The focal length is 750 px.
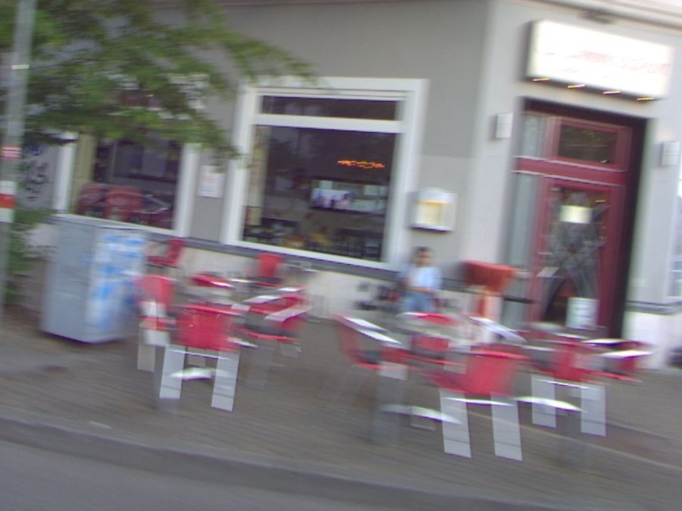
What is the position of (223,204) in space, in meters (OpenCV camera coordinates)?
(-1.80, -0.75, 11.35)

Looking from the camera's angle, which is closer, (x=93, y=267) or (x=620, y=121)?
(x=93, y=267)

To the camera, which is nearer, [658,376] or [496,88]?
[496,88]

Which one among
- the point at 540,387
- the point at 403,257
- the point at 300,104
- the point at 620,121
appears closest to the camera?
the point at 540,387

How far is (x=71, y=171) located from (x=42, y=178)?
0.69 m

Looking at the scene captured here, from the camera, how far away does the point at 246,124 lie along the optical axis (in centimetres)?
1121

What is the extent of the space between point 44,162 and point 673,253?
32.6ft

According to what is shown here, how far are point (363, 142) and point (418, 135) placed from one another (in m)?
6.24

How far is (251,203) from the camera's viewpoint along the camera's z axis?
11.5 meters

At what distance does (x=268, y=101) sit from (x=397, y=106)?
200cm

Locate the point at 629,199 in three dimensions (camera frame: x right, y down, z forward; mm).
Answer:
(3837, -768, 11150)

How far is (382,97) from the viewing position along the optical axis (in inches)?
413

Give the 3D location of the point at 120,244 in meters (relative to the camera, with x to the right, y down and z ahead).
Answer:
(-2.00, -0.08, 6.61)

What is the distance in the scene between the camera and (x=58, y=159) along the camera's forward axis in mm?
12501

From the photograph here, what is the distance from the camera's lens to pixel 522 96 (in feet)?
33.4

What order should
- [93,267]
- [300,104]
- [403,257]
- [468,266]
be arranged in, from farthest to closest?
[300,104]
[403,257]
[468,266]
[93,267]

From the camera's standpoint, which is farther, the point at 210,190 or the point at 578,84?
the point at 210,190

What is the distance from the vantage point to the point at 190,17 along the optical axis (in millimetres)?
7512

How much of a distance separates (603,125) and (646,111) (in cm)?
54

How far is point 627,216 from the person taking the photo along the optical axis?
11.1m

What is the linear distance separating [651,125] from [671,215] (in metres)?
1.19

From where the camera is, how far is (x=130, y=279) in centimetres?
679

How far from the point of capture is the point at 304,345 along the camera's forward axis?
27.9ft
